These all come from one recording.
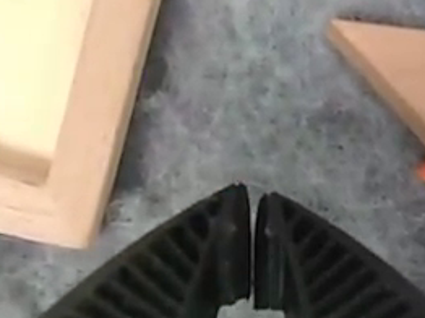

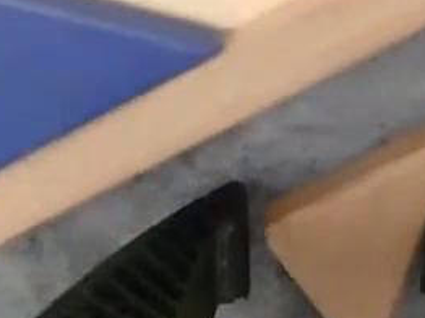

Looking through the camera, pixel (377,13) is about 9.6 centimeters away.
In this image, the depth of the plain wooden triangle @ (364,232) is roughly 11.6 centimeters.
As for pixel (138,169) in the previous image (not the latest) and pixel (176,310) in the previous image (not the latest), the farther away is pixel (138,169) in the previous image (not the latest).
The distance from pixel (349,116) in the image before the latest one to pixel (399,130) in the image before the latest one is 1.0 centimeters.
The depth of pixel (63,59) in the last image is 9.9 centimeters.
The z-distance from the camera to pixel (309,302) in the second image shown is 13.2 centimeters.
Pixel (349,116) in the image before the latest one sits 13.9 centimeters from the camera.
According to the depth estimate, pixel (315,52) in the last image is 9.9 centimeters from the camera.
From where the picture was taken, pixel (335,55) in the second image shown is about 9.9 centimeters away.
